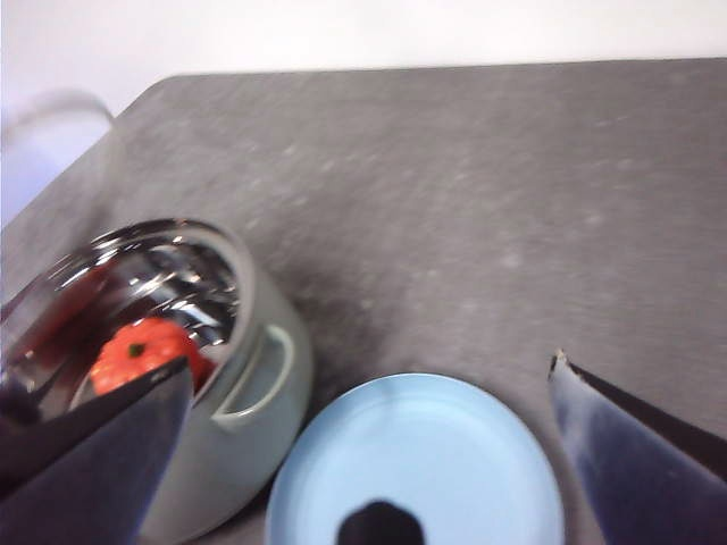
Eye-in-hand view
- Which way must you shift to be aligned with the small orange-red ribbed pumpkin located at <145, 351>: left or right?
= left
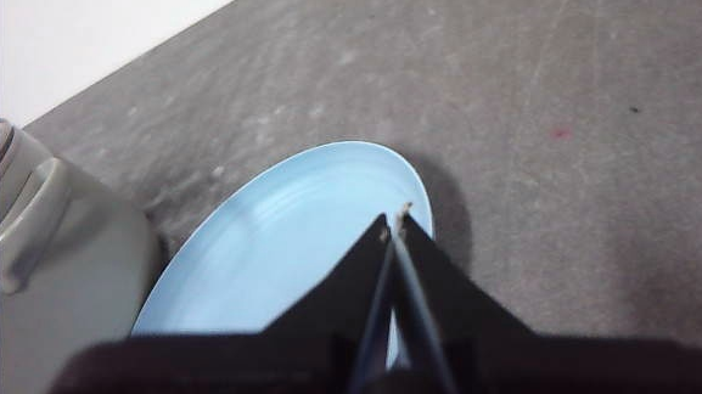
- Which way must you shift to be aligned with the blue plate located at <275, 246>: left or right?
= left
